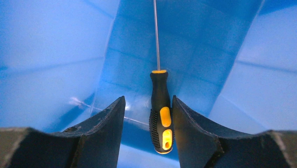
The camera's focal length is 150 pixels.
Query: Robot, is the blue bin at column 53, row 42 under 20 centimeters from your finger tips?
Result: yep
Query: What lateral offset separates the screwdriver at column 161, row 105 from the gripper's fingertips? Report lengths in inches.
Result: 0.5 right
